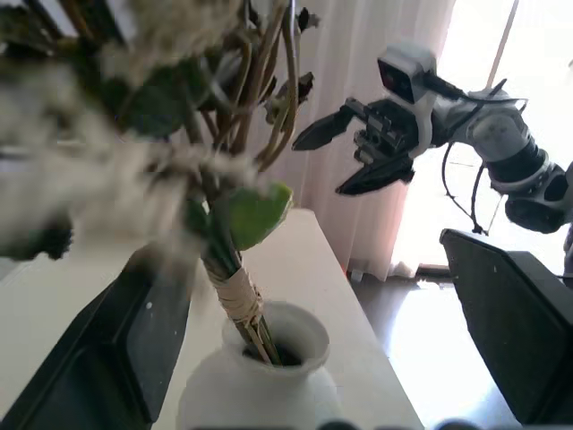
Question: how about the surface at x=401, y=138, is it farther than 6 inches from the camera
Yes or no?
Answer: Yes.

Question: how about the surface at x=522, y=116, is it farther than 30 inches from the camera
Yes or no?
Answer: No.

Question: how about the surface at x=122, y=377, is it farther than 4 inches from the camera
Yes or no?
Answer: No.

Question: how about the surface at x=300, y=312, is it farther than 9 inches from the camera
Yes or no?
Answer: No.

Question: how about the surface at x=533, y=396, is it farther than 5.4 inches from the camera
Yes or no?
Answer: No.

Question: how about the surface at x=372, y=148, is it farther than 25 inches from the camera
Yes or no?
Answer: No.

